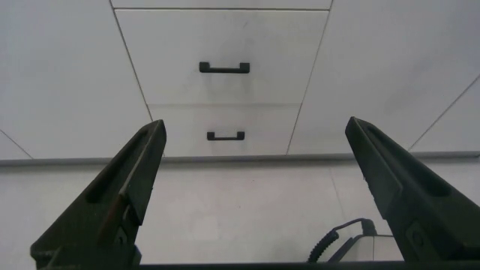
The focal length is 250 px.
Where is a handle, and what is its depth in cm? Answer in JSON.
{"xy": [204, 67], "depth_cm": 47.1}
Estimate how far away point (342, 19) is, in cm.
43.1
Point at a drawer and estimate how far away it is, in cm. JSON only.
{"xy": [175, 38], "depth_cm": 44.2}
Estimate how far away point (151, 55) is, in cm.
46.4
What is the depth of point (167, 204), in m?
0.724
